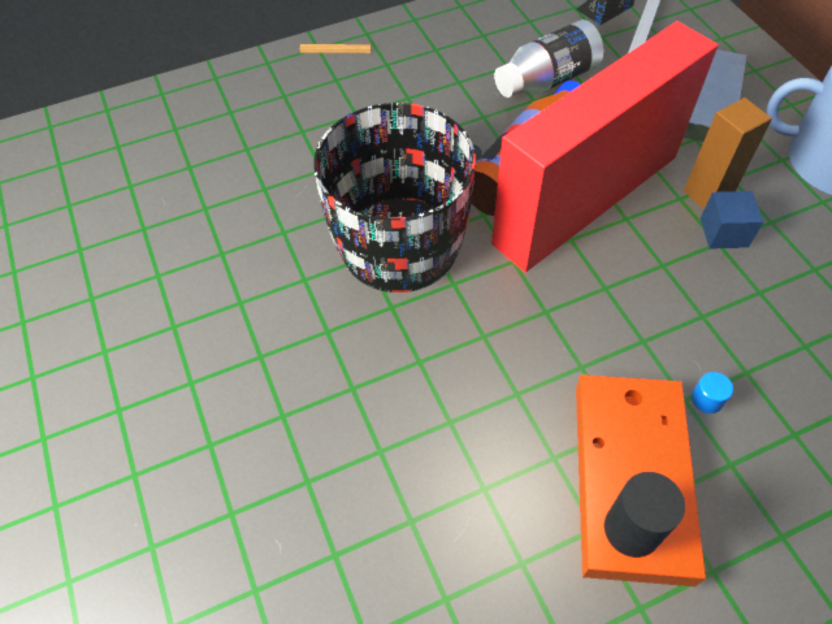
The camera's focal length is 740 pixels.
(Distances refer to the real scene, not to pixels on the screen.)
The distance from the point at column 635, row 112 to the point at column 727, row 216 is 0.129m.
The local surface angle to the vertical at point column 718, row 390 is 90 deg.
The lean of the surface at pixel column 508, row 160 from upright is 0 deg.
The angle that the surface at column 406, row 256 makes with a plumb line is 3 deg.
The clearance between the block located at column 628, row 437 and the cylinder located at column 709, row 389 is 0.013m.
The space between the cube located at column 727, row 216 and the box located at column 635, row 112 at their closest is 0.062m.
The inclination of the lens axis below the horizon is 57 deg.
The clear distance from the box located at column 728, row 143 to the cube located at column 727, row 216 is 0.006m.
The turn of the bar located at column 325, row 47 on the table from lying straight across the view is 2 deg.
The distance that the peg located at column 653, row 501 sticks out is 0.057m.
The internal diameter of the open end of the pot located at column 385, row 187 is 0.120m.
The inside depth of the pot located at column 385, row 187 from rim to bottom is 0.104m.
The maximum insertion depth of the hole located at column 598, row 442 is 0.011m.
